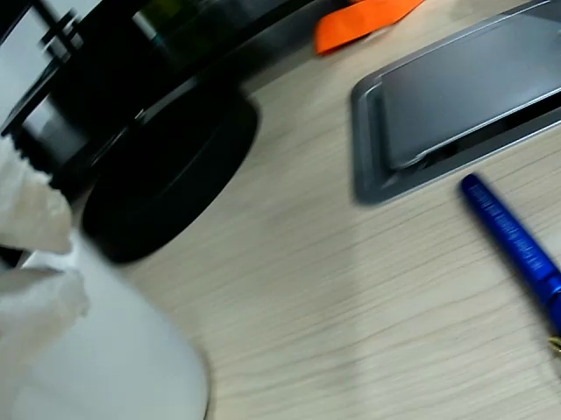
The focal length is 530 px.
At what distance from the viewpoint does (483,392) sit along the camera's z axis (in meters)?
0.140

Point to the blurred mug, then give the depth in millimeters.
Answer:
[96, 349], 159 millimeters

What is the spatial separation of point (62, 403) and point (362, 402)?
10.0 centimetres

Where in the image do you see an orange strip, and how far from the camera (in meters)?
[369, 17], 0.345 meters

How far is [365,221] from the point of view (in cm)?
22.1

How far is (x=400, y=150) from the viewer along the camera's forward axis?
238 millimetres

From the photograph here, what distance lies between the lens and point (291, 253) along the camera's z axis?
238 mm

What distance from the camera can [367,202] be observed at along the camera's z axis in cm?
22.8

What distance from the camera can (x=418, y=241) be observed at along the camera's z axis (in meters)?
0.195

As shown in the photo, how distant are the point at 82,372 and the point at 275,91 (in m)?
0.272

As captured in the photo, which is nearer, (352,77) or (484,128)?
(484,128)

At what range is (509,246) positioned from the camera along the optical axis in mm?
159

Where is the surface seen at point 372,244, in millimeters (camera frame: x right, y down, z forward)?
(27, 9, 209)

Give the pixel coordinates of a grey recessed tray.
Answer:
(455, 96)

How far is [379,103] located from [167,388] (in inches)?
7.20

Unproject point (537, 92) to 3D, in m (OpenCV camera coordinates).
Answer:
(0.104, -0.058, 0.205)

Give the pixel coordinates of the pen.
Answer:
[514, 241]

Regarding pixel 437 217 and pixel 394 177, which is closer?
pixel 437 217

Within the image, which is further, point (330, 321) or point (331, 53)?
point (331, 53)

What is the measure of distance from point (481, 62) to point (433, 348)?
157 millimetres

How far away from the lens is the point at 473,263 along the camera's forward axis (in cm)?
17.3
